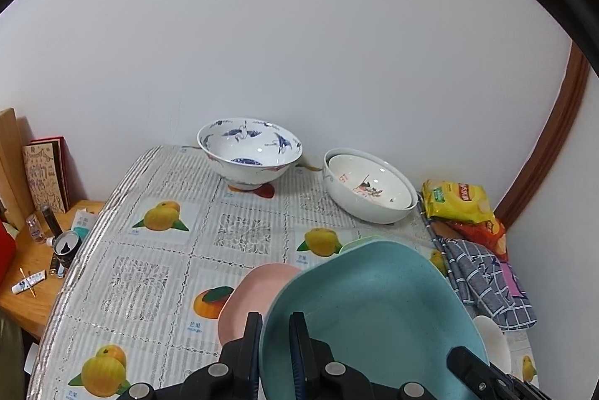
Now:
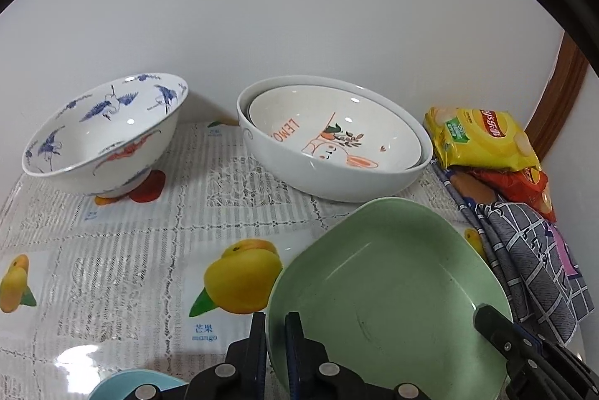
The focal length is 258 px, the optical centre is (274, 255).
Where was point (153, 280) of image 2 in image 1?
[274, 233]
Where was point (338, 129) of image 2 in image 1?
[368, 185]
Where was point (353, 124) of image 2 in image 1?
[377, 184]
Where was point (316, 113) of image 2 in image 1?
[358, 173]
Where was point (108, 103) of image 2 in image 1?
[240, 131]
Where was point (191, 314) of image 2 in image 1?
[297, 250]
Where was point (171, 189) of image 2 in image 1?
[279, 195]
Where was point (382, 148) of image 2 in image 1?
[391, 200]
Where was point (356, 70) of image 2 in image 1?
[385, 151]
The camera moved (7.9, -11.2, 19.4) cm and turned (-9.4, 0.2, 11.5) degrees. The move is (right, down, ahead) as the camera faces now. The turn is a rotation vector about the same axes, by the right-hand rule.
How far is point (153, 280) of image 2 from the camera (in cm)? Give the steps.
Same point in image 1: (274, 233)
Lens distortion: too large to triangulate
Depth ≈ 17.8 cm
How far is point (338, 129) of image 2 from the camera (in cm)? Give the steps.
Same point in image 1: (368, 185)
Lens distortion: too large to triangulate
Depth ≈ 28.4 cm
